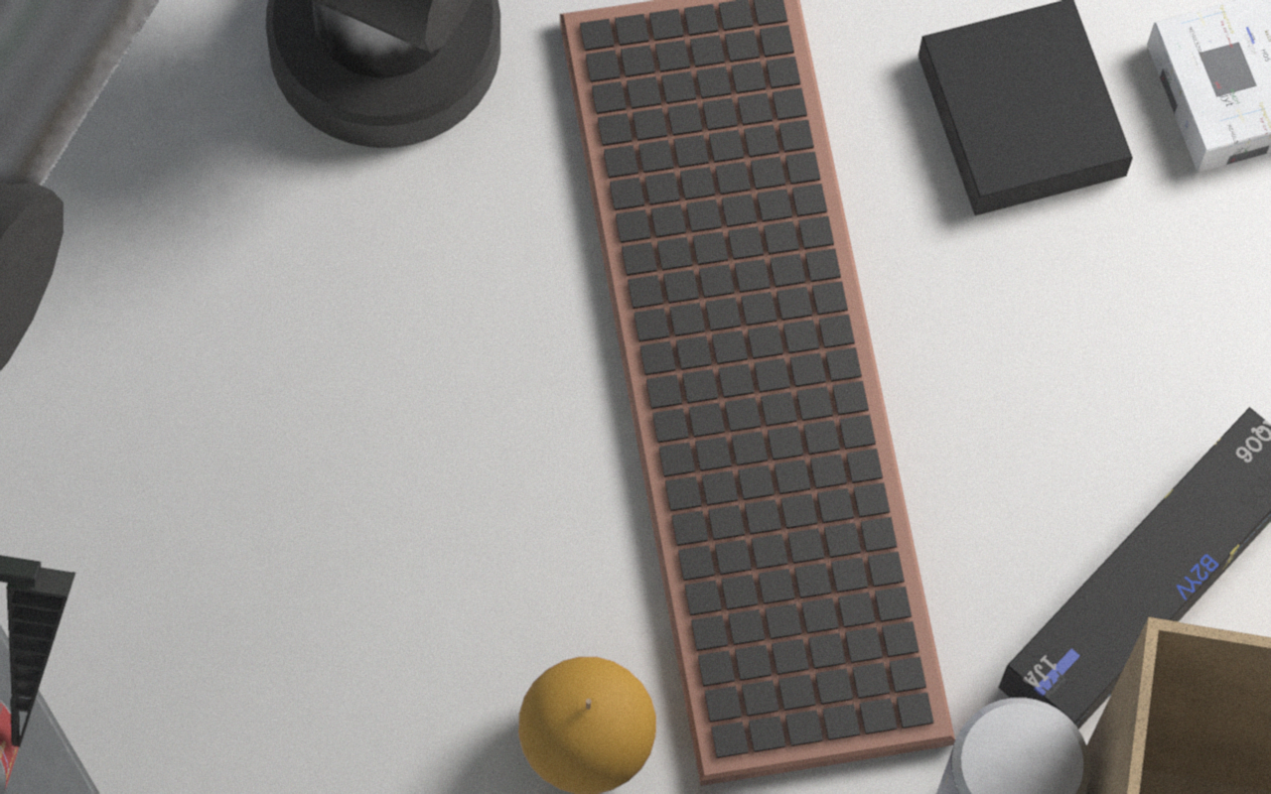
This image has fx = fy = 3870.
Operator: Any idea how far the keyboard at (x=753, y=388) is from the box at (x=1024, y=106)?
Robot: The distance is about 0.22 meters.
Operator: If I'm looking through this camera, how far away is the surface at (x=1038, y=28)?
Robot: 2.08 meters or so.
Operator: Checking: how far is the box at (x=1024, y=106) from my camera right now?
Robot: It's 2.06 meters away.
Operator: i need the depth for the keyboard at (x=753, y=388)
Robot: Approximately 2.01 meters.
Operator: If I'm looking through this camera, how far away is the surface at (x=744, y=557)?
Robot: Approximately 1.97 meters.
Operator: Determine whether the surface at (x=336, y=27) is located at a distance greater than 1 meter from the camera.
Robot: Yes.
